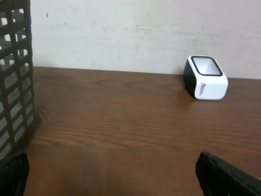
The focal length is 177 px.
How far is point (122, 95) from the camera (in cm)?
47.2
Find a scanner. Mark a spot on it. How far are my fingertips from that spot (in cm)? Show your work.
Where the fingertips would meet: pixel (109, 161), depth ≈ 9.5 cm
Scanner: pixel (206, 77), depth ≈ 45.3 cm
Forward = object depth − fingertip depth = 45.3 − 9.5 = 35.8 cm
Right of the fingertips ≈ 24.4 cm
Down from the fingertips ≈ -8.8 cm
Total distance = √(forward² + right² + down²) = √(35.8² + 24.4² + (-8.8)²) = 44.2 cm
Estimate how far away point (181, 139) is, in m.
0.348
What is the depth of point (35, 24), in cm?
52.2
